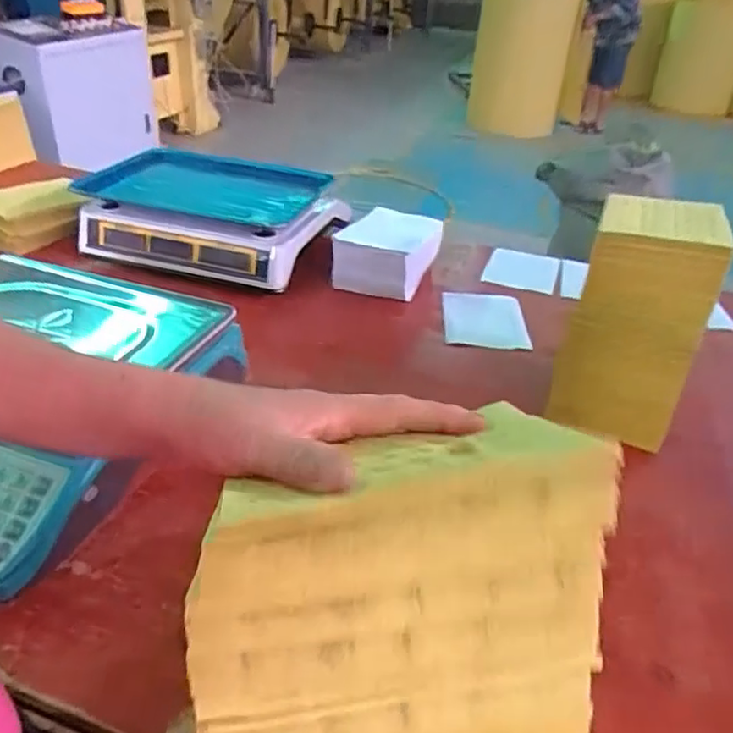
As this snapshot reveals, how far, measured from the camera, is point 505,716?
26.1cm

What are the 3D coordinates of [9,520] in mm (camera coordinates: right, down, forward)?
(-255, 110, 454)

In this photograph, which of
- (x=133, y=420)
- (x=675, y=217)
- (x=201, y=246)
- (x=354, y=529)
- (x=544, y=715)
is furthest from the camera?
(x=201, y=246)

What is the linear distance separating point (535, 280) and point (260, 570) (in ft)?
2.99

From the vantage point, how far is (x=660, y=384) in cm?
61.8

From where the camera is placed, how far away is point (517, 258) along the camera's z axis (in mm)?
1059

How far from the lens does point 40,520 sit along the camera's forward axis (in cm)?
45.2

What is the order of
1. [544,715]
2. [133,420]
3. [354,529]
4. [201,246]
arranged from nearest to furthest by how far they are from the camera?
[354,529]
[544,715]
[133,420]
[201,246]

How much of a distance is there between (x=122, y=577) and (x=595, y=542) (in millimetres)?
372

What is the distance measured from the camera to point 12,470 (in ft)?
1.55

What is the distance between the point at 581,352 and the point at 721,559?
22.6 centimetres

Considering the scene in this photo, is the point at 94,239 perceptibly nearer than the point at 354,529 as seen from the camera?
No

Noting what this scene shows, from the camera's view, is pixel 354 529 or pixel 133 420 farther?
pixel 133 420

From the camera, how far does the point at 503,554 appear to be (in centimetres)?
24.3

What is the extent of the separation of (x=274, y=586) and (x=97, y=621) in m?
0.28

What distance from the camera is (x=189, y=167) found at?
101.5 cm

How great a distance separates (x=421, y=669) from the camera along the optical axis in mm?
250

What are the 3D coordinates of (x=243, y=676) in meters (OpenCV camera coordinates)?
(-0.048, 0.120, 0.246)

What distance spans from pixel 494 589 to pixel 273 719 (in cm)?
10.1

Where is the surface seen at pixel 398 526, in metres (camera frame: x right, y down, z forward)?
(0.012, 0.060, 0.239)

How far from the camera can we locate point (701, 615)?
1.526 feet

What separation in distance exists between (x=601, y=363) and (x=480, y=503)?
44.3 cm

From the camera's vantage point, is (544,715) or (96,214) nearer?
(544,715)
